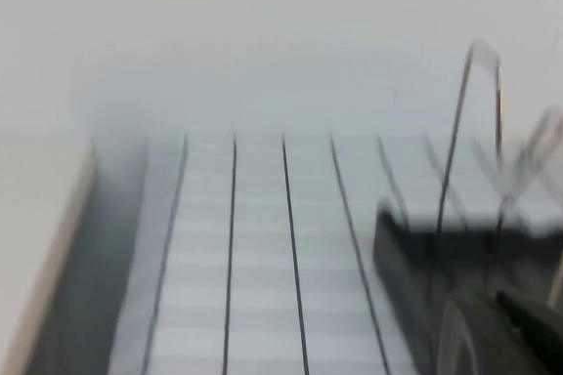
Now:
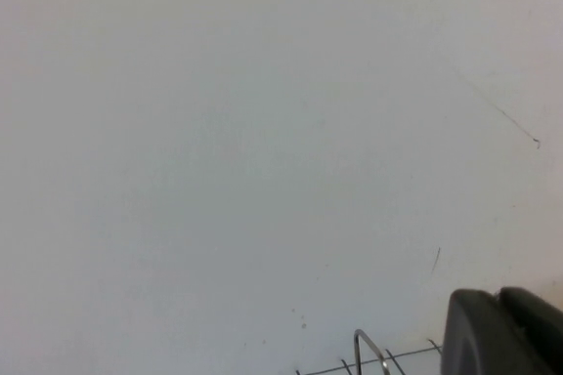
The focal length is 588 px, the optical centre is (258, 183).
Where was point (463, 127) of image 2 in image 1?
out of view
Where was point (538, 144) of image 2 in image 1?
out of view
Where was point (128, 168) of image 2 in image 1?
out of view
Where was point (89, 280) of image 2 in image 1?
[198, 2]
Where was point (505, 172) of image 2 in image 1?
out of view
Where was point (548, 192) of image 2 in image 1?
out of view
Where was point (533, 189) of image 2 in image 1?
out of view
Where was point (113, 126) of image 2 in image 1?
out of view
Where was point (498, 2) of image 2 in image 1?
out of view
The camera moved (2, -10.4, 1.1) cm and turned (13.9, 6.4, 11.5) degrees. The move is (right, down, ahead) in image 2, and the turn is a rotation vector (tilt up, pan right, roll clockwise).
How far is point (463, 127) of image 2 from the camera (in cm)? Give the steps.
Same point in image 1: out of view, so can't triangulate
Depth by eye ~ 58.8 cm
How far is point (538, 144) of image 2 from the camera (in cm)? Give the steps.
Same point in image 1: out of view, so can't triangulate
Depth by eye ~ 61.3 cm
